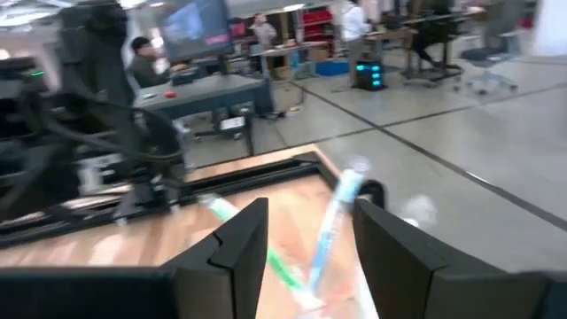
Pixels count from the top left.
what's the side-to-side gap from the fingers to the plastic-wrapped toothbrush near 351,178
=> Right: 2.2 inches.
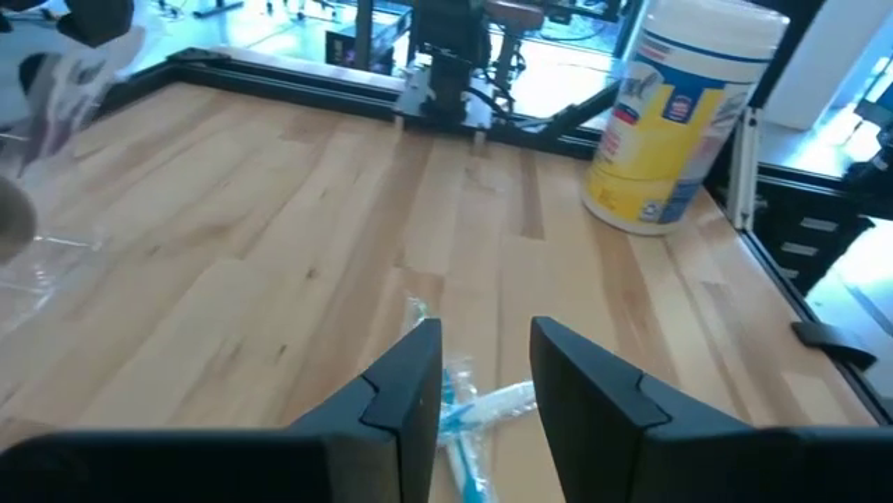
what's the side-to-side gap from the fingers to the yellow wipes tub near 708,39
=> Right: 7.6 inches.
